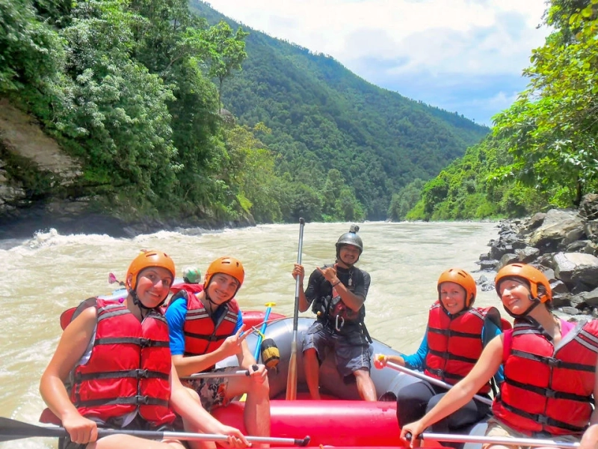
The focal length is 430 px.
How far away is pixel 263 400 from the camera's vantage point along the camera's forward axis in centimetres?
225

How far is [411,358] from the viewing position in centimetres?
277

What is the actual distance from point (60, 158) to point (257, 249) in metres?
6.56

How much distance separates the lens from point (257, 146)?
147 ft

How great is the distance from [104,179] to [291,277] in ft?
28.0

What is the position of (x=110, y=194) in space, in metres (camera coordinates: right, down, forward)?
(-6.60, -1.03, 14.98)

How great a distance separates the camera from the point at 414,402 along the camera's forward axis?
2279 mm

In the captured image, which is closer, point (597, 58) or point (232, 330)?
point (232, 330)

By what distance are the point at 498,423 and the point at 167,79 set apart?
65.7 feet

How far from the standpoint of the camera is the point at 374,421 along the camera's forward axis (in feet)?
7.83

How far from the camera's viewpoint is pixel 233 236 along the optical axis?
19625 millimetres

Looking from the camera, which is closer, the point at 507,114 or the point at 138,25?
the point at 507,114

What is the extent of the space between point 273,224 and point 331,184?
41.0m

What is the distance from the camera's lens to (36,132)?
11.9 metres

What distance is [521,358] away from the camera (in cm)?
192

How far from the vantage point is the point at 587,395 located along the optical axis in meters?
1.82

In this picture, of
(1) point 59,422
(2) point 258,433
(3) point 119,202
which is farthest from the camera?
(3) point 119,202

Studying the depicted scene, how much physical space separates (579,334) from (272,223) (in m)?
36.2

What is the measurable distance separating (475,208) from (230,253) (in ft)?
153

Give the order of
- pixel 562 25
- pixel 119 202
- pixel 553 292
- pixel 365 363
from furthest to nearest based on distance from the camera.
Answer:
pixel 119 202 → pixel 562 25 → pixel 553 292 → pixel 365 363

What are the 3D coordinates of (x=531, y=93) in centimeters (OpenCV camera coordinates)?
(386, -217, 712)

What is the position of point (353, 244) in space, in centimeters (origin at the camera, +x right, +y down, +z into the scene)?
(43, 16, 337)

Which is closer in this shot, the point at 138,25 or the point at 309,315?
the point at 309,315
